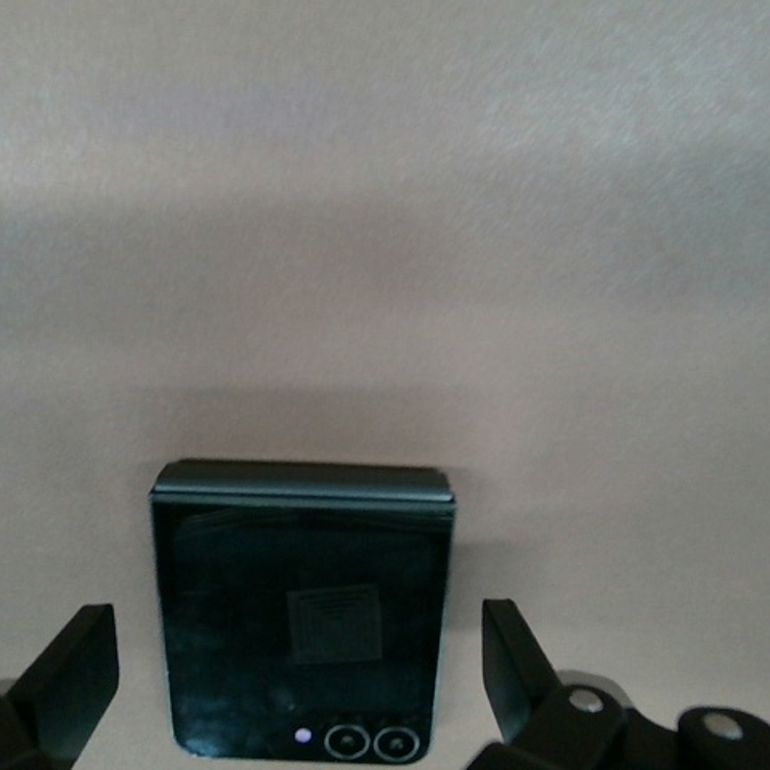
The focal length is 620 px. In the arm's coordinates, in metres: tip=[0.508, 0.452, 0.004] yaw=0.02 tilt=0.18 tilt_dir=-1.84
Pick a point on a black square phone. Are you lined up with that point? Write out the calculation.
Black square phone: at (302, 570)
Going straight down, the gripper lands at: (299, 613)
Error right in the picture ≈ 0.002 m
Error up in the picture ≈ 0.019 m
Picture right, in the arm's axes = (cos(yaw), sin(yaw)) = (cos(0.02), sin(0.02)) = (1.000, 0.020)
Picture up, in the arm's axes = (-sin(yaw), cos(yaw)) = (-0.020, 1.000)
Move = error right · picture right + error up · picture up = 0.002 · (1.000, 0.020) + 0.019 · (-0.020, 1.000) = (0.002, 0.019) m
Target = tip + move = (0.508, 0.452) + (0.002, 0.019) = (0.510, 0.471) m
Distance to move = √(0.002² + 0.019²) = 0.019 m
Lined up (within 0.02 m)? 0.019 < 0.02, so yes
